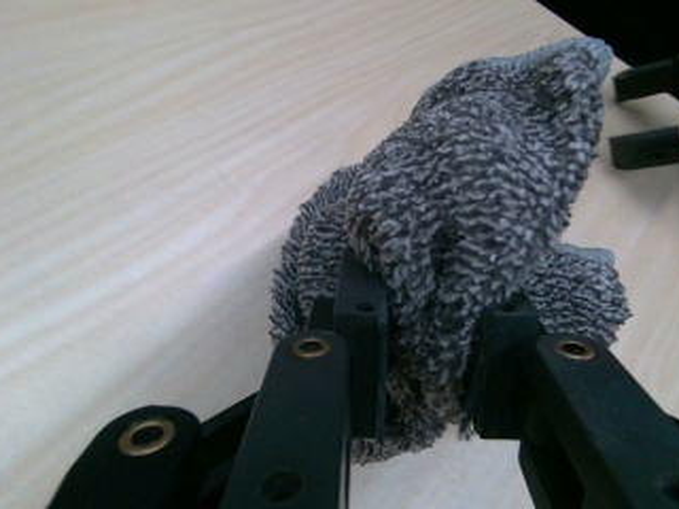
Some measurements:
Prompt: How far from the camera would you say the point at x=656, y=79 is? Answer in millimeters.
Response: Approx. 328mm

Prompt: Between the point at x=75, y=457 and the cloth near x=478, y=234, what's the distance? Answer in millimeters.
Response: Approx. 140mm

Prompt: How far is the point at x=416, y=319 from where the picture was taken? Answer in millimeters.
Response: Approx. 86mm

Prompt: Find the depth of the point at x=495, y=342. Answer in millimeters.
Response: Approx. 78mm

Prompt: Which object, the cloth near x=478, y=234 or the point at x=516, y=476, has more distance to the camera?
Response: The point at x=516, y=476

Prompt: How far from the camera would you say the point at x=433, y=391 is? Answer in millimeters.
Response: Approx. 87mm

